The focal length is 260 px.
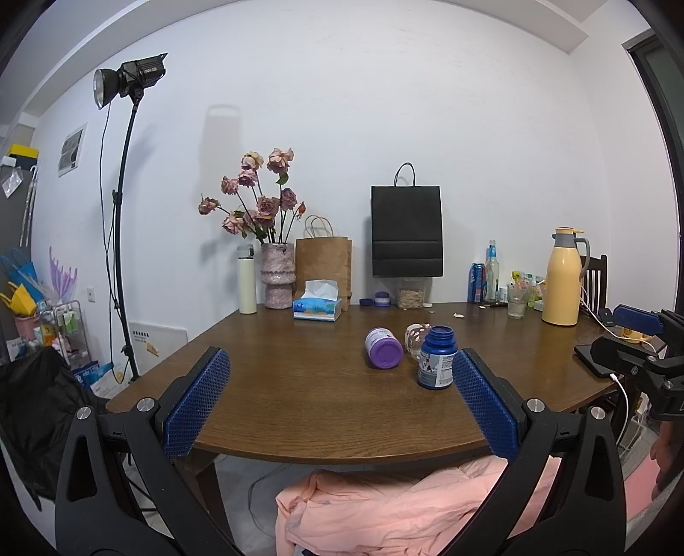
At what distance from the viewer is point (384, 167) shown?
986 millimetres

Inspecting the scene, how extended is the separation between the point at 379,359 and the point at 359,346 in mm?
131

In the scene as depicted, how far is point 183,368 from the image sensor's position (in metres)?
0.426

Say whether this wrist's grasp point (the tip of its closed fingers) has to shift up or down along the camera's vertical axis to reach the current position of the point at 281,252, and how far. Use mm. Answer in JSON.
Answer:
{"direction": "up", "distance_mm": 104}

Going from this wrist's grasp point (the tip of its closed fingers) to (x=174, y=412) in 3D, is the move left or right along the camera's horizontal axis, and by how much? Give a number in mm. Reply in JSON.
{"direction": "left", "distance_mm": 51}

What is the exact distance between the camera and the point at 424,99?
3.107ft

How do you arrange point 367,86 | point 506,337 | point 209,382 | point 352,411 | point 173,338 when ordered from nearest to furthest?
point 209,382
point 352,411
point 506,337
point 367,86
point 173,338

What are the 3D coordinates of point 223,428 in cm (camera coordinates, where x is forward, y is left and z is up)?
(27.8, 15.2, -20.6)

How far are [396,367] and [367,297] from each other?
0.569m

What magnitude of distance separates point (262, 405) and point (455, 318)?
0.669 m

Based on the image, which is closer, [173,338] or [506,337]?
[506,337]

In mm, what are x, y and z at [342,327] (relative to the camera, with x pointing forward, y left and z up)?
(738, -9, -158)

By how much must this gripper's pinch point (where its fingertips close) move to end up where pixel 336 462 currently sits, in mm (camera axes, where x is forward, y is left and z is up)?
(113, 3, -182)

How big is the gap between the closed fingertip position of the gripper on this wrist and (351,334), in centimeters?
57.0

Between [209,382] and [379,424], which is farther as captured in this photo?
[379,424]

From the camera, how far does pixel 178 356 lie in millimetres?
477

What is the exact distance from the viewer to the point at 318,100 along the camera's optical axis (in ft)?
3.140

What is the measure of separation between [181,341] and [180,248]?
0.443m

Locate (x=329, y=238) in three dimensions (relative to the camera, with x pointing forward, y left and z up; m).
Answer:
(0.963, 0.034, 0.123)

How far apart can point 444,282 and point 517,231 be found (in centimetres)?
44.9

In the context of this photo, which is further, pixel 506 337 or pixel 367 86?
pixel 367 86

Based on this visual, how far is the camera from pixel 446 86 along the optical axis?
3.069 ft

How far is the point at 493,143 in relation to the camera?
0.962 metres

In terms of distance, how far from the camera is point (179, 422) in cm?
6.3

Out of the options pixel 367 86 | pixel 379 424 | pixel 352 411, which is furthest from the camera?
pixel 367 86

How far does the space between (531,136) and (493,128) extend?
26.3 cm

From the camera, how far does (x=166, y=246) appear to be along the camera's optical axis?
1033 mm
